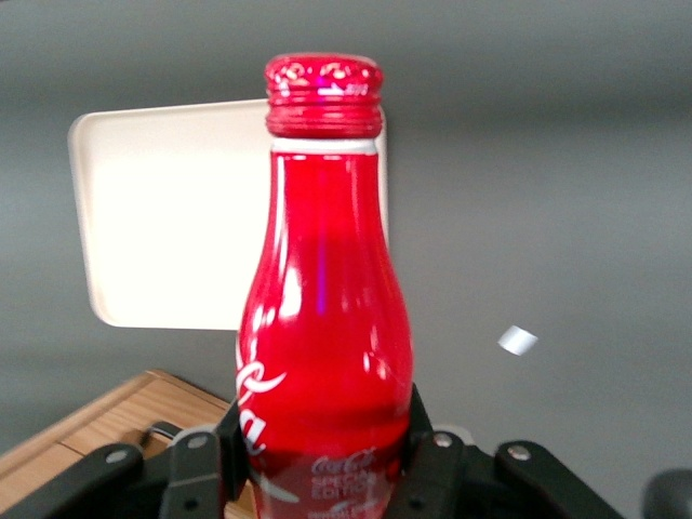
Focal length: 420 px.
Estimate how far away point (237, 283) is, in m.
0.500
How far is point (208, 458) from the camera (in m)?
0.101
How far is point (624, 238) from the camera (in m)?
0.429
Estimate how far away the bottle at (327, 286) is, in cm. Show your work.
Actual span ≈ 4.1 cm
Opposite edges: (252, 286), (398, 286)
Apparent span = 398 − 252 = 146 px
Distance from the camera = focal length × actual span / apparent span = 420 × 4.1 / 146 = 11.8 cm
